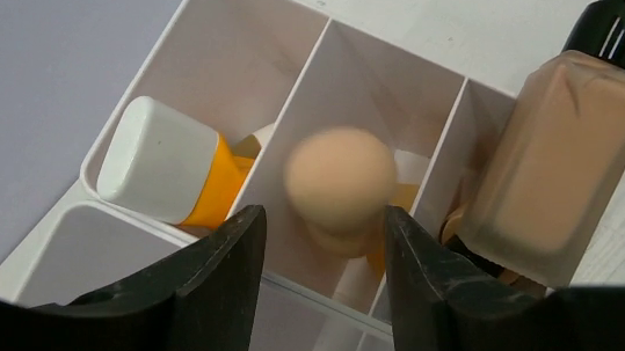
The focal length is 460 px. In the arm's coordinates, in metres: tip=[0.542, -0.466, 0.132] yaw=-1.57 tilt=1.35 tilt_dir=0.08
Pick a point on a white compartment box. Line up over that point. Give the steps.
White compartment box: at (246, 59)
Spot straight below the gripper: (336, 228)
Gap right in the picture ≈ -0.040 m
Gap up in the picture ≈ 0.078 m
Picture right, in the arm's axes = (cos(yaw), sin(yaw)) = (cos(-1.57), sin(-1.57)) = (0.001, -1.000)
Picture up, in the arm's axes = (-sin(yaw), cos(yaw)) = (1.000, 0.001)
Move = gap right × picture right + gap up × picture up = -0.040 × (0.001, -1.000) + 0.078 × (1.000, 0.001) = (0.078, 0.040) m
Target = tip + move = (0.542, -0.466) + (0.078, 0.040) = (0.620, -0.426) m
Distance to move = √(0.078² + 0.040²) = 0.088 m
Lined up to begin with (within 0.02 m)? 0.088 ≥ 0.02, so no
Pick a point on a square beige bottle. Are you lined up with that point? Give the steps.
Square beige bottle: at (583, 109)
Spot straight below the gripper: (336, 228)
Gap right in the picture ≈ 0.083 m
Gap up in the picture ≈ 0.024 m
Picture right, in the arm's axes = (cos(yaw), sin(yaw)) = (cos(-1.57), sin(-1.57)) = (0.001, -1.000)
Picture up, in the arm's axes = (-sin(yaw), cos(yaw)) = (1.000, 0.001)
Move = gap right × picture right + gap up × picture up = 0.083 × (0.001, -1.000) + 0.024 × (1.000, 0.001) = (0.024, -0.083) m
Target = tip + move = (0.542, -0.466) + (0.024, -0.083) = (0.566, -0.549) m
Distance to move = √(0.024² + (-0.083)²) = 0.086 m
Lined up (within 0.02 m)? 0.086 ≥ 0.02, so no
